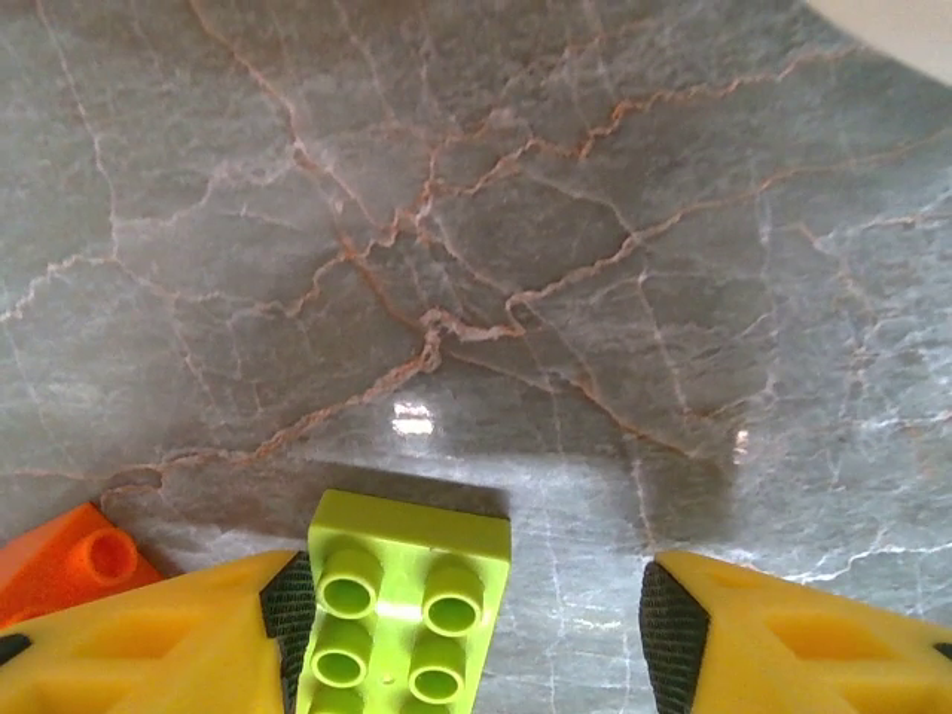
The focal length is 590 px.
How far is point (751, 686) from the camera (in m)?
0.058
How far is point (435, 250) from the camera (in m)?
0.079
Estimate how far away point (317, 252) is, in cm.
8.0
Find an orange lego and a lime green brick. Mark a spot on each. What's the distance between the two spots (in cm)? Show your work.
Orange lego: at (78, 558), depth ~ 9.2 cm
Lime green brick: at (411, 576), depth ~ 9.1 cm
Offset in the image plane ~ 5.3 cm
Depth offset = 9.2 - 9.1 = 0.1 cm
Total distance = sqrt(offset in the image plane**2 + depth offset**2) = sqrt(5.3**2 + 0.1**2) = 5.3 cm
